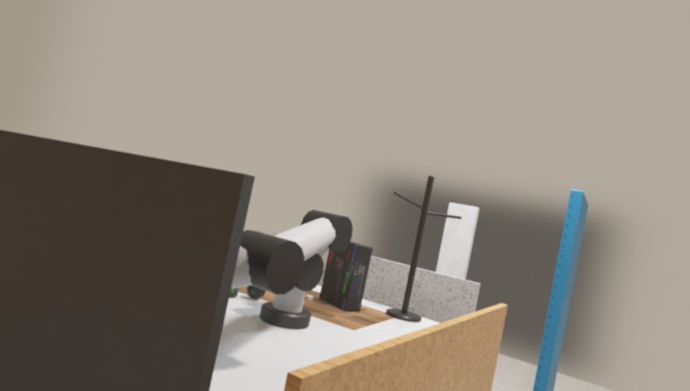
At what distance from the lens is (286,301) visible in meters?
1.166

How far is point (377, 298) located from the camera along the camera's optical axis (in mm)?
1947

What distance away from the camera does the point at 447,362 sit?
100.8 cm

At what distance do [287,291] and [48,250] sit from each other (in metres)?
0.400

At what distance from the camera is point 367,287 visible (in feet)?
6.480

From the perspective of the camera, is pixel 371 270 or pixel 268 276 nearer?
pixel 268 276

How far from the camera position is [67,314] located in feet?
2.396

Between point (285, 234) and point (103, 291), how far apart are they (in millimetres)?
359

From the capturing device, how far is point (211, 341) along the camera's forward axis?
58.9cm

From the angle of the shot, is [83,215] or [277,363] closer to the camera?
[83,215]

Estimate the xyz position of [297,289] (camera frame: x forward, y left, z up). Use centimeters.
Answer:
(117.3, 11.8, -23.3)

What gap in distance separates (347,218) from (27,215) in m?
0.713

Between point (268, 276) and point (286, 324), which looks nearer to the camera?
point (268, 276)

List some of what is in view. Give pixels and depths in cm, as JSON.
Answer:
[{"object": "box", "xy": [346, 277], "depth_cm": 150.5}]

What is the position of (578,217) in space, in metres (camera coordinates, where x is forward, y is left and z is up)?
(2.318, -1.142, -0.106)

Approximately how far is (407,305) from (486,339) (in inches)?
12.44

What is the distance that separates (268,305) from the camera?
47.04 inches

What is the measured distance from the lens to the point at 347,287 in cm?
148.8
